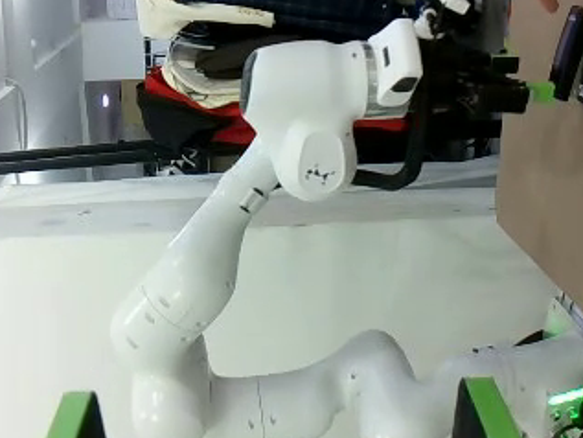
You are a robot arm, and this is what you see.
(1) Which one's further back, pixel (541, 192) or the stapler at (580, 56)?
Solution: pixel (541, 192)
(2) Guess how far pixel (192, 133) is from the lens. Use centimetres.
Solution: 200.2 cm
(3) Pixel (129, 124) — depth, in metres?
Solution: 5.626 m
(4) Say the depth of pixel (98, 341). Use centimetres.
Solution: 200.0 cm
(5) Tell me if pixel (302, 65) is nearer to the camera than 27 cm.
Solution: no
